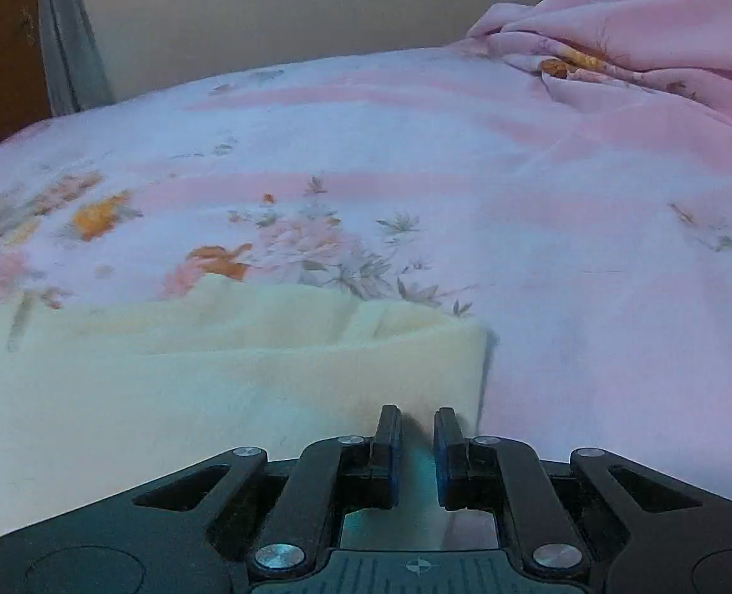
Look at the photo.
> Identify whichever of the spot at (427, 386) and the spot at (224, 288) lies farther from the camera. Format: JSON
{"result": "spot at (224, 288)"}
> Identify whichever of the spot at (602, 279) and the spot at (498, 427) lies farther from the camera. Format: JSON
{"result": "spot at (602, 279)"}
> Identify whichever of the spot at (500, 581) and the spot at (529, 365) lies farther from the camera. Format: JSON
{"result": "spot at (529, 365)"}
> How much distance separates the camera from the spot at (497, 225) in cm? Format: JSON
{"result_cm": 23.6}
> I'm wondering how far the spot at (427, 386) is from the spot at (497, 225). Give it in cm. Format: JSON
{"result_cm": 12.4}
